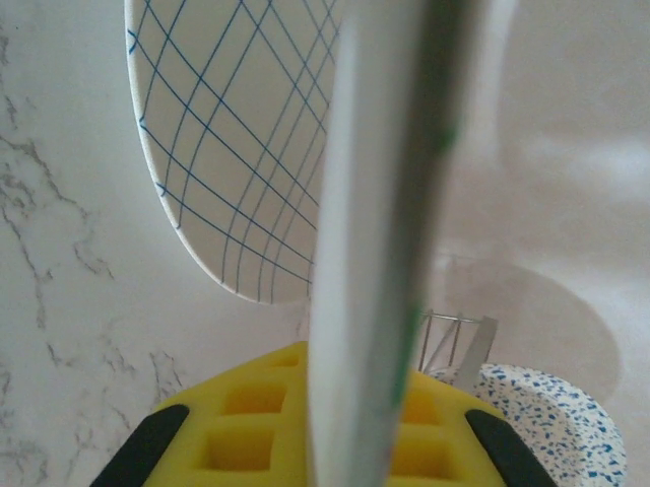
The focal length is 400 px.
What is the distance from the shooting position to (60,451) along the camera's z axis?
0.136 m

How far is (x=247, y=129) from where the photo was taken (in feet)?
0.557

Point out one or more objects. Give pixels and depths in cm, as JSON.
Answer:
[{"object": "blue grid", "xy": [235, 152], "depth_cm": 16.7}]

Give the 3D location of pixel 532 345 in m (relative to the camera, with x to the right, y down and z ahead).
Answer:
(0.265, 0.132, 0.500)

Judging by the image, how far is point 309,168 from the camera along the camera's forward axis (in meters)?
0.215

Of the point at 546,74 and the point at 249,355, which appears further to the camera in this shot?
the point at 546,74

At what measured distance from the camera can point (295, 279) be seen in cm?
22.9

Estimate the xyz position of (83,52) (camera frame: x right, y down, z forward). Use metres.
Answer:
(-0.068, -0.054, 0.111)

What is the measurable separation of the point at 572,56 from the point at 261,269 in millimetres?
290

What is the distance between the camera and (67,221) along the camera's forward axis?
11.9cm

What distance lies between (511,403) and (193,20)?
35.0 cm

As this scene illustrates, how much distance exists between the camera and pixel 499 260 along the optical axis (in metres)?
0.450

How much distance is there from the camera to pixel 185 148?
13.8 cm

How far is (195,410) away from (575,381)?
1.874ft

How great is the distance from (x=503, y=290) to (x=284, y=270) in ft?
1.143

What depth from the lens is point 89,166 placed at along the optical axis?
0.396ft

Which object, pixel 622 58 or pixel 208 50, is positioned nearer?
pixel 208 50

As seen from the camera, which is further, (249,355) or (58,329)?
(249,355)
